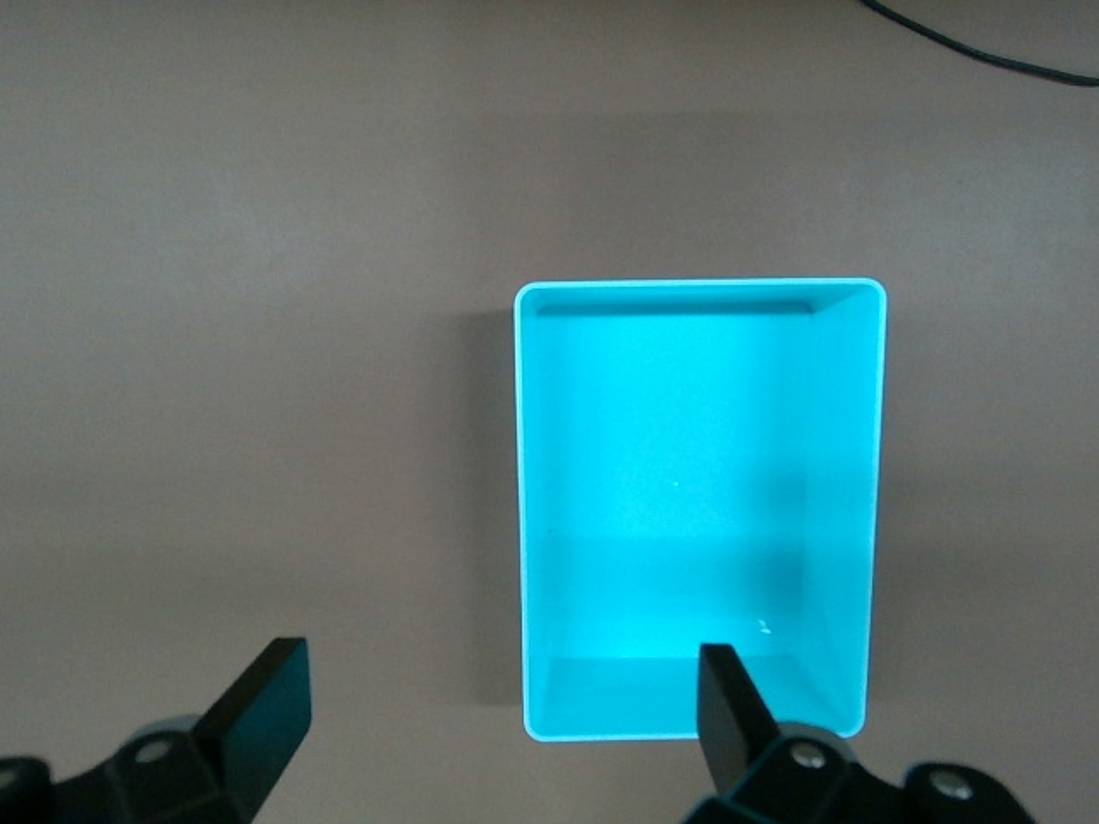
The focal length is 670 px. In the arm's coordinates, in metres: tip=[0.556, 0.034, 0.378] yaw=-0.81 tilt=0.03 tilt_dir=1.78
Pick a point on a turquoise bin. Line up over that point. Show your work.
Turquoise bin: at (699, 416)
Where the gripper would land: (547, 441)
Error right in the image ~ 0.123 m
Error up in the image ~ 0.019 m
Image right, in the arm's axes = (cos(yaw), sin(yaw)) = (cos(-0.81), sin(-0.81)) = (0.689, -0.724)
Image up, in the arm's axes = (-sin(yaw), cos(yaw)) = (0.724, 0.689)
Move = error right * image right + error up * image up = 0.123 * (0.689, -0.724) + 0.019 * (0.724, 0.689) = (0.099, -0.076) m
Target = tip + move = (0.556, 0.034) + (0.099, -0.076) = (0.655, -0.042) m
Length of the move = sqrt(0.099**2 + (-0.076)**2) = 0.125 m
Lined up before moving (within 0.02 m)? 0.125 >= 0.02, so no
